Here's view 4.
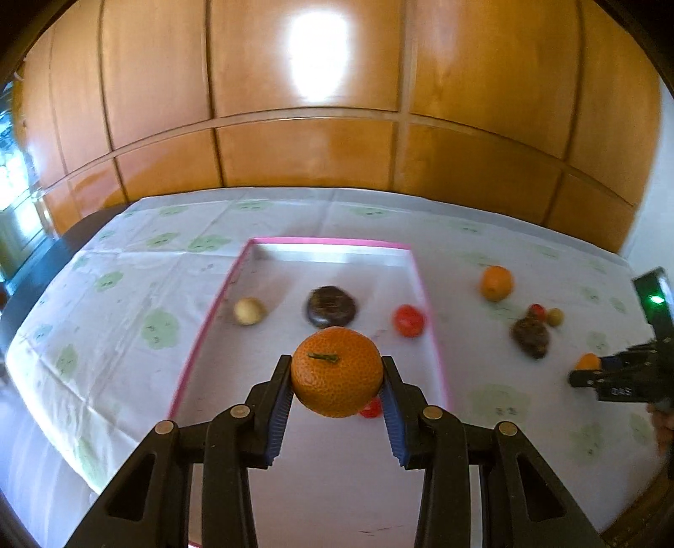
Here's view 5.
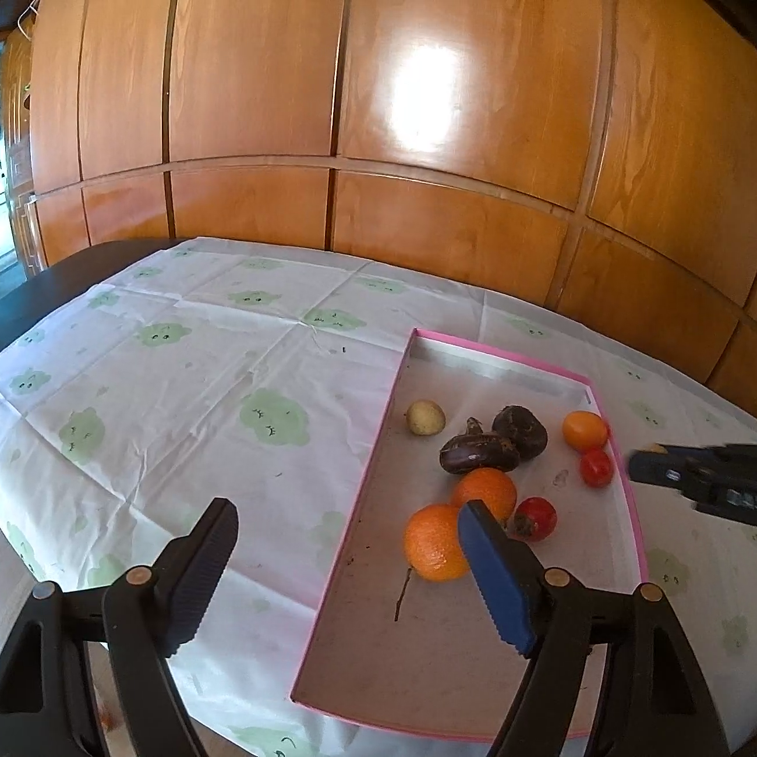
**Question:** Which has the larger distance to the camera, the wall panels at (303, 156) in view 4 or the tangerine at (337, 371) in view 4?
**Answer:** wall panels

